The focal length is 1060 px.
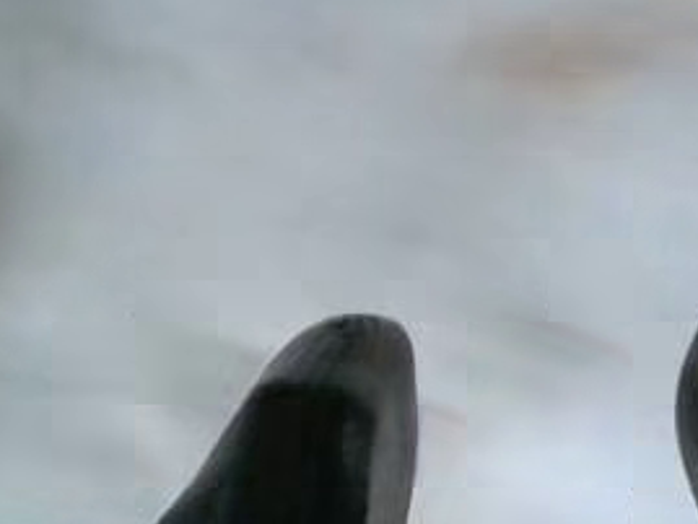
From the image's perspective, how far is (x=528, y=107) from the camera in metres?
0.973

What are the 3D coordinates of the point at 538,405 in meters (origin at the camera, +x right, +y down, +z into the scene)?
(0.167, 0.127, 0.913)

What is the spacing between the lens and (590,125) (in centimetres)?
91.1

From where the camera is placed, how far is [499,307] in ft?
3.182

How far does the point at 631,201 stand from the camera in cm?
86.3

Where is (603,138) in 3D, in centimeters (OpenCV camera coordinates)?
(22.0, -10.6, 89.8)

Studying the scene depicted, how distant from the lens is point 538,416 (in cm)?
91.2

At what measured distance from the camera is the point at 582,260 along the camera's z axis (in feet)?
2.937

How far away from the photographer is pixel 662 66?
0.860 metres

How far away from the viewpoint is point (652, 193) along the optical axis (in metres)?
0.849

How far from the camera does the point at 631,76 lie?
2.896ft
